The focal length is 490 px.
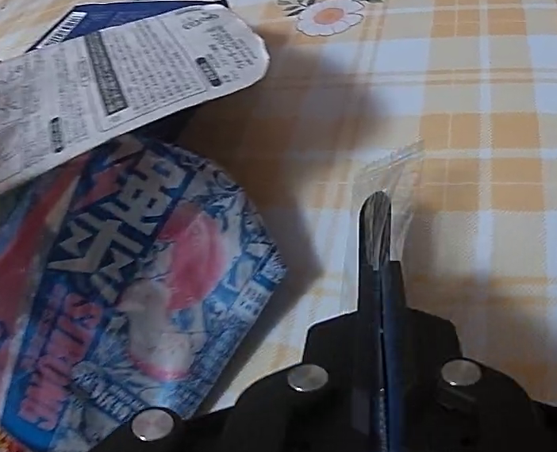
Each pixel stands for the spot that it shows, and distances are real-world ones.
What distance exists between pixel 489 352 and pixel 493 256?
34 millimetres

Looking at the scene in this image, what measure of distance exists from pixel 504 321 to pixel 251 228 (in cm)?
8.8

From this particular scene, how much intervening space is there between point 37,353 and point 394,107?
6.73 inches

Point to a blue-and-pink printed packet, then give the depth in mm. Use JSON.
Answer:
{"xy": [120, 295], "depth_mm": 156}

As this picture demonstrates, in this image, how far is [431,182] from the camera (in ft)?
0.576

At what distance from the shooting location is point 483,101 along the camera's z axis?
187 mm

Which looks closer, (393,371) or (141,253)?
(393,371)

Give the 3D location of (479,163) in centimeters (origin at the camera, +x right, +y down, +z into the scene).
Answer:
(7.5, -2.3, 17.2)

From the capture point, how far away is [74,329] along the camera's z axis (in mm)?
149

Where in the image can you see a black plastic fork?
[378, 254]

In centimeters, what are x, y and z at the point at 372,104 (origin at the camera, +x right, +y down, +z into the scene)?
(4.1, -5.4, 20.9)

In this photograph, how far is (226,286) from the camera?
0.162m

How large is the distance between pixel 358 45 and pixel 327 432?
8.16 inches

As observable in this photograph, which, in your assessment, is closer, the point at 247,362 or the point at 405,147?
the point at 247,362

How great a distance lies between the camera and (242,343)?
16.7 cm

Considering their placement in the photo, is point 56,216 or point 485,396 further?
point 56,216

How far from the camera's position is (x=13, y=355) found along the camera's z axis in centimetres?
13.9

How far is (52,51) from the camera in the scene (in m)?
0.195

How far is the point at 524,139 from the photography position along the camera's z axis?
0.170 meters
